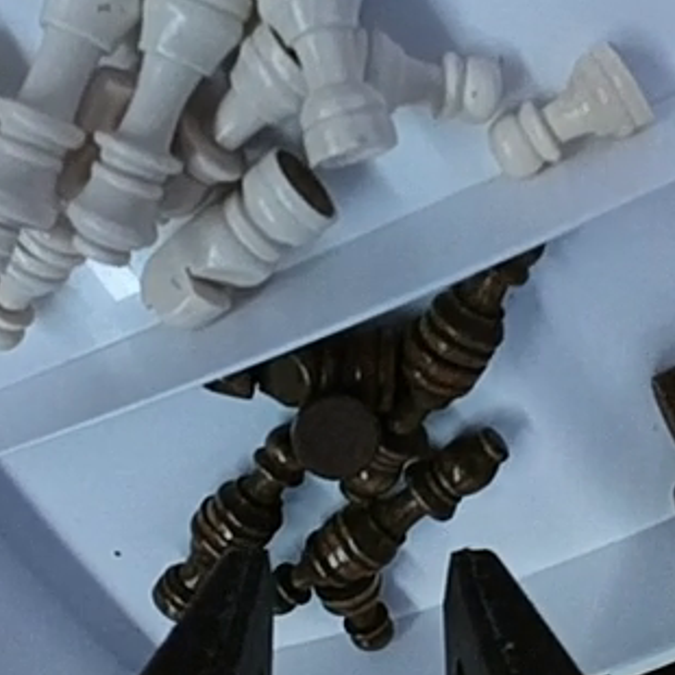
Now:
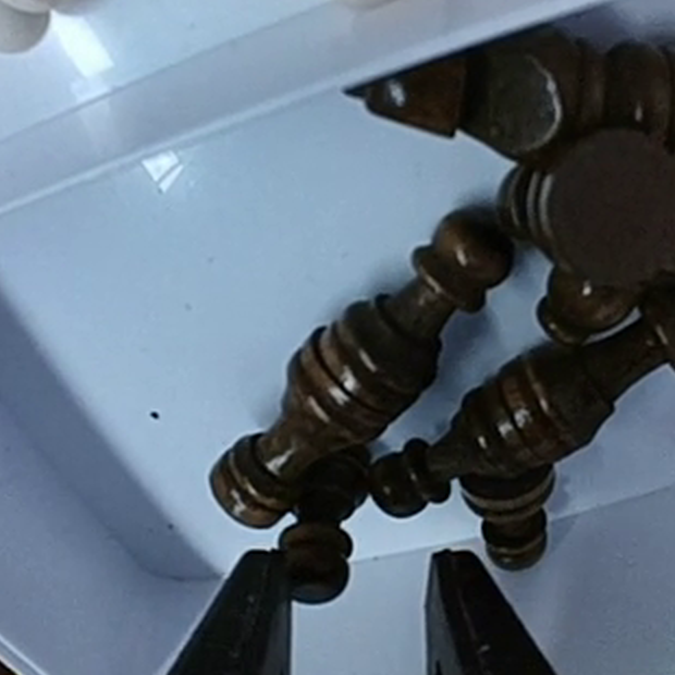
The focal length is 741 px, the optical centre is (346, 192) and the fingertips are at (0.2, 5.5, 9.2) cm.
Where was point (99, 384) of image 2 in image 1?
[78, 535]
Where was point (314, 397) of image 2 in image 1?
[206, 541]
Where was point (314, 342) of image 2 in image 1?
[204, 508]
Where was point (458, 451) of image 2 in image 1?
[309, 571]
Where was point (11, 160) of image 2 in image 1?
[13, 412]
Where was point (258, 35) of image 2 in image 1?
[147, 336]
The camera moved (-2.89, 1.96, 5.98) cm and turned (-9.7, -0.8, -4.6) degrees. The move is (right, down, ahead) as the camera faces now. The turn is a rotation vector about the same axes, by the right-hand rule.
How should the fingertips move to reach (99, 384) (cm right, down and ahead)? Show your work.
Match in image 1: (78, 535)
Lens distortion: too large to triangulate
Estimated depth ≈ 11.7 cm
Right of the camera ≈ -4.2 cm
Down from the camera ≈ 3.2 cm
Offset = (right, down, depth) - fingertips = (-4.2, 3.2, 11.7) - (0.2, 5.5, 9.2) = (-4.4, -2.3, 2.5) cm
Would the fingertips close on that exact spot? no
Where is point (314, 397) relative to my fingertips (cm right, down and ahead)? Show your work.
Match in image 1: (206, 541)
Lens distortion: too large to triangulate
Estimated depth ≈ 9.7 cm
Right of the camera = (x - centre x) × depth / focal length = (314 - 346) × 9.7 / 741 = -0.4 cm
Down from the camera = (y - centre y) × depth / focal length = (397 - 192) × 9.7 / 741 = 2.7 cm
Offset = (right, down, depth) - fingertips = (-0.4, 2.7, 9.7) - (0.2, 5.5, 9.2) = (-0.6, -2.8, 0.5) cm
Would the fingertips close on that exact spot? no
